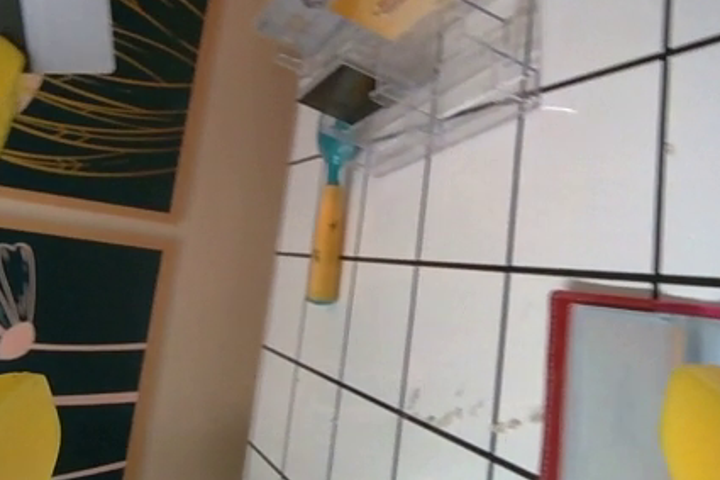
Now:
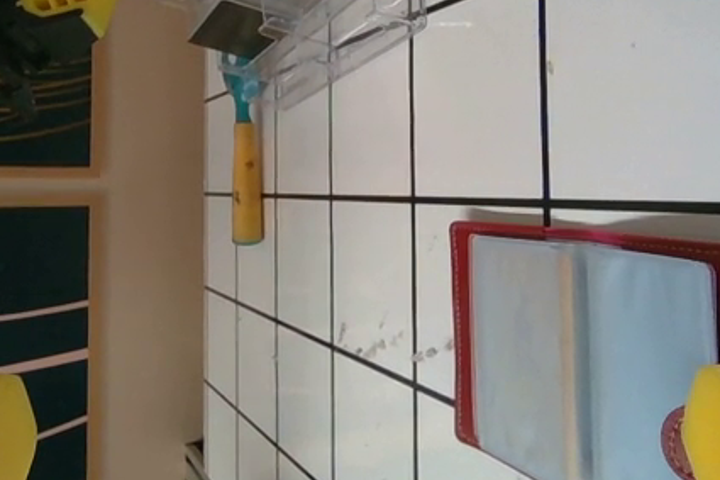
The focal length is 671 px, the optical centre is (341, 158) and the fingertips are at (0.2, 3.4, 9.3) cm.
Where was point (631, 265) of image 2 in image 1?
out of view
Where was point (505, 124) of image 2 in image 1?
[617, 200]
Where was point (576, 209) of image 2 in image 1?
[689, 285]
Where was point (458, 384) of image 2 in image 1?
[544, 456]
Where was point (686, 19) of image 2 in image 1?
out of view
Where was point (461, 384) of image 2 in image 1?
[548, 456]
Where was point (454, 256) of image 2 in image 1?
[551, 325]
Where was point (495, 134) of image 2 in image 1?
[605, 210]
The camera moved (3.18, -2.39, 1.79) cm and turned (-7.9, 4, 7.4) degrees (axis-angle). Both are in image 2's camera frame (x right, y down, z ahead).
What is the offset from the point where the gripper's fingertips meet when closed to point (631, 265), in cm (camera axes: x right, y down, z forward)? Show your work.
In image 1: out of view, so can't triangulate
Estimated depth ≈ 22.2 cm
Right of the camera = (x − centre x) × depth ÷ focal length = (631 − 341) × 22.2 ÷ 671 = 9.6 cm
Down from the camera = (y − centre y) × depth ÷ focal length = (265 − 158) × 22.2 ÷ 671 = 3.5 cm
Offset = (right, down, depth) − fingertips = (9.6, 3.5, 22.2) − (0.2, 3.4, 9.3) = (9.4, 0.1, 12.9) cm
Between the fingers? no
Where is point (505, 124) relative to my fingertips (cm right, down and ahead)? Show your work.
In image 1: (617, 200)
Lens distortion: small
With the camera's turn undone = (617, 200) rotated by (7.9, -4, -7.4) degrees = (562, 75)
Shift in x = 562 − 505 = 57 px
Pixels from centre = 562 − 341 = 221 px
Depth = (focal length × move right − pixels from centre × move ahead) ÷ shift = (671 × 3.18 − 221 × 1.79) ÷ 57 = (2133.78 − 395.59) ÷ 57 = 1738.19 ÷ 57 = 30.5 cm
Right of the camera = (x − centre x) × depth ÷ focal length = (505 − 341) × 30.5 ÷ 671 = 7.5 cm
Down from the camera = (y − centre y) × depth ÷ focal length = (124 − 158) × 30.5 ÷ 671 = -1.5 cm
Offset = (right, down, depth) − fingertips = (7.5, -1.5, 30.5) − (0.2, 3.4, 9.3) = (7.3, -4.9, 21.2) cm
Between the fingers? no
